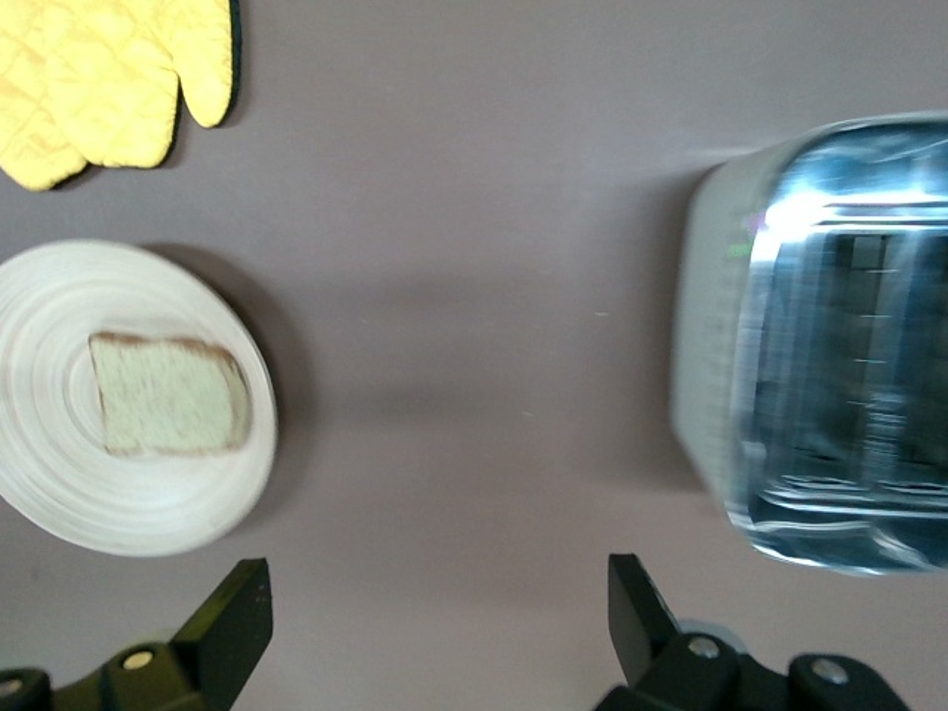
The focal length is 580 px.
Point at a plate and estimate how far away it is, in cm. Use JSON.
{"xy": [150, 511], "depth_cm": 56.3}
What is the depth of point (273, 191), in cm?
50.4
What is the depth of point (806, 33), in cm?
42.5
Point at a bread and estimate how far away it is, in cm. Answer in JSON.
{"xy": [165, 412], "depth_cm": 53.6}
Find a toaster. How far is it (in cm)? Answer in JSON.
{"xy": [828, 409], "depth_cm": 31.8}
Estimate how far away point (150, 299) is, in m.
0.504
